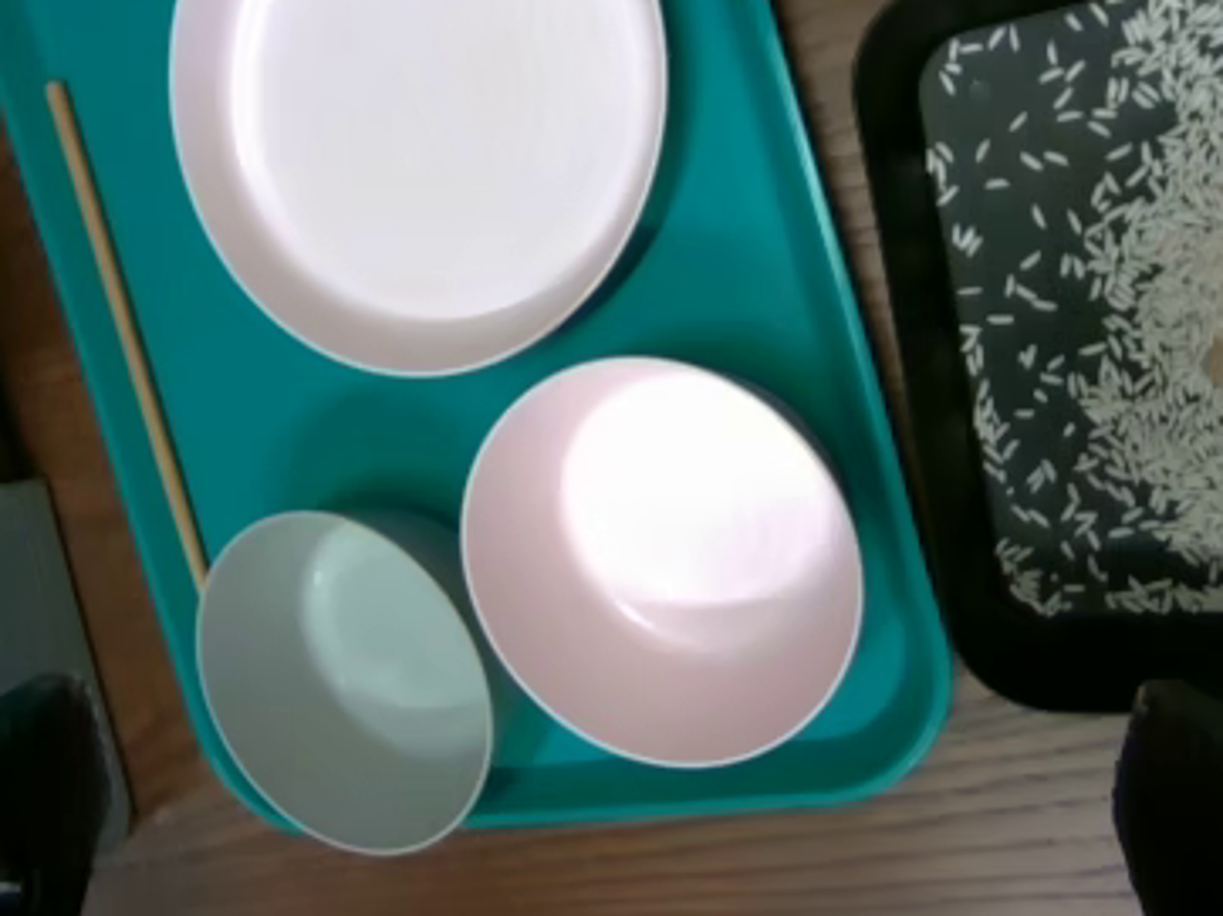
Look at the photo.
**From this photo, how wide is the white bowl near [663, 562]? Roughly is fine.**
0.12m

**Can you measure the white bowl near [663, 562] to the plate near [417, 18]? Roughly is fine.**
0.19m

**Compute the depth of the plate near [417, 18] in camera coordinates. Roughly is fine.**
0.36m

